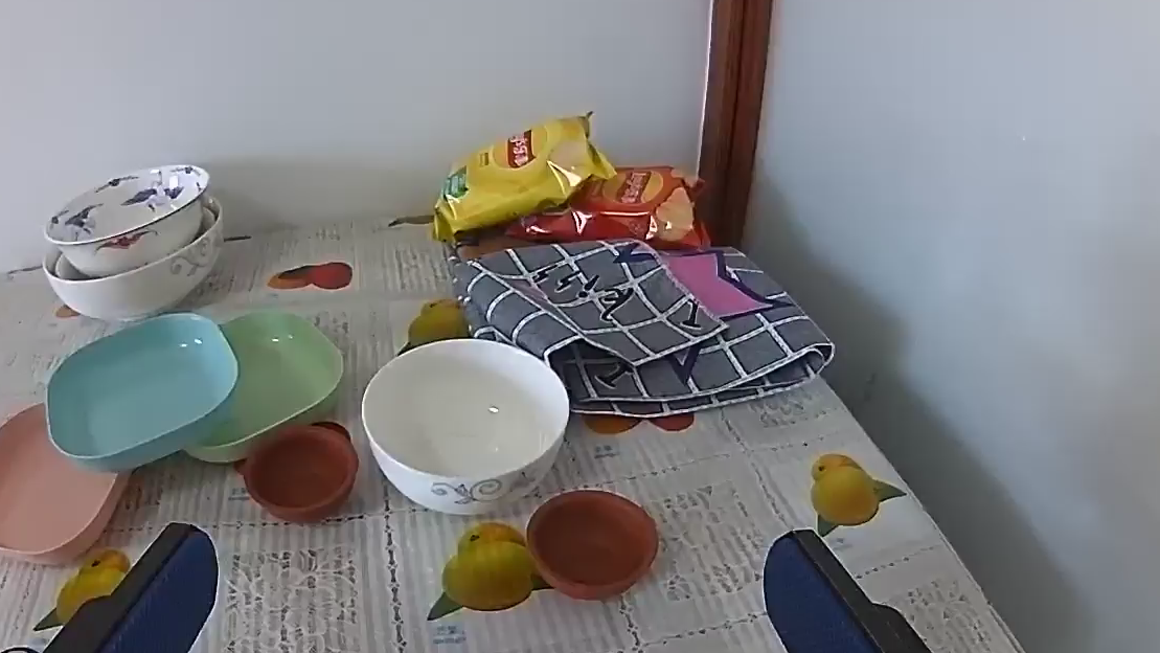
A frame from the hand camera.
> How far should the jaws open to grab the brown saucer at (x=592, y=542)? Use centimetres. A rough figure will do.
7 cm
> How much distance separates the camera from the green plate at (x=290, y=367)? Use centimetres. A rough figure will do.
50 cm
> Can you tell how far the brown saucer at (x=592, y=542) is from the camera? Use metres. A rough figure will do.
0.34 m
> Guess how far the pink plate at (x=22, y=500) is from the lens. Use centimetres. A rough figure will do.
36 cm
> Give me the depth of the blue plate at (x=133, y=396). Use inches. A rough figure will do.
16 in
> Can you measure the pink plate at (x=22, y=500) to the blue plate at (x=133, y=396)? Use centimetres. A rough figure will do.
12 cm
